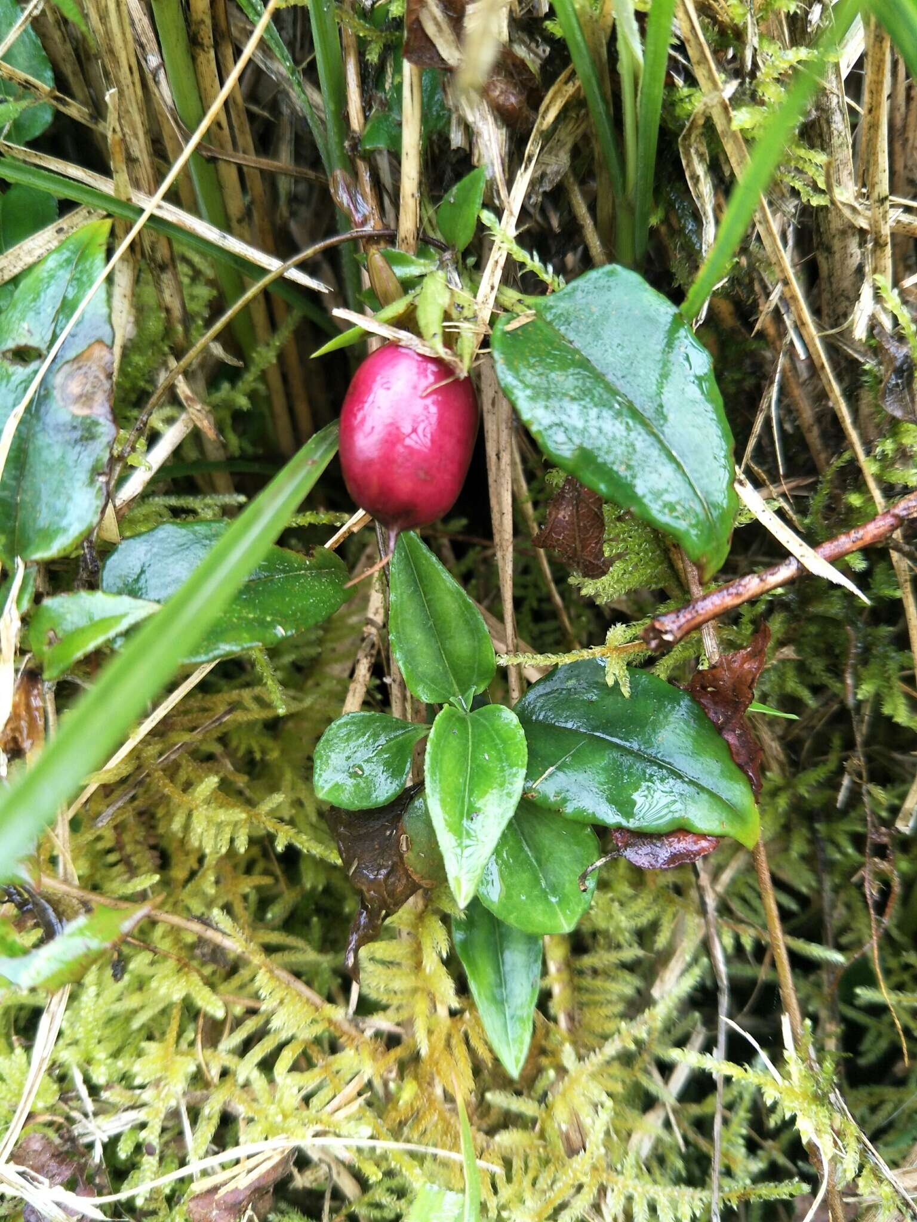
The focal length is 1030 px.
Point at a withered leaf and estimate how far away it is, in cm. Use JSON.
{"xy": [372, 867], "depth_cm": 10.4}
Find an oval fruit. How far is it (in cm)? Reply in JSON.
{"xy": [406, 437], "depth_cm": 9.2}
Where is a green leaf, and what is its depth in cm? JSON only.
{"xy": [626, 406], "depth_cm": 9.0}
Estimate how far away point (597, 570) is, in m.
0.111
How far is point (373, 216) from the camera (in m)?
0.107
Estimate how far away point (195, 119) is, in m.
0.112
